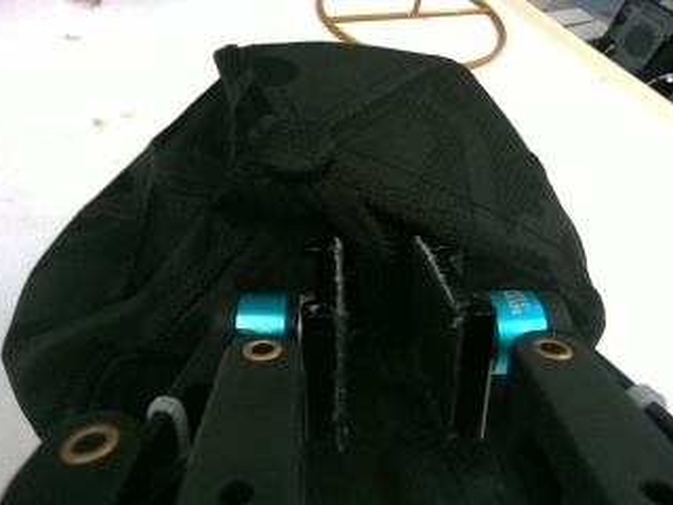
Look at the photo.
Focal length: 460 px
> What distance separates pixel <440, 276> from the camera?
8.6 cm.
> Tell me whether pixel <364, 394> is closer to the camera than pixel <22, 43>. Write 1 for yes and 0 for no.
1
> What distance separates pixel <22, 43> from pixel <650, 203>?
40.9 cm.
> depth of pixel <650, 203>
27.8 cm.
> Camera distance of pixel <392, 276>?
9.5 cm.
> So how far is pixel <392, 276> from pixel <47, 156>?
22.4 cm.
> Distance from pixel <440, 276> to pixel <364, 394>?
3.2 cm.
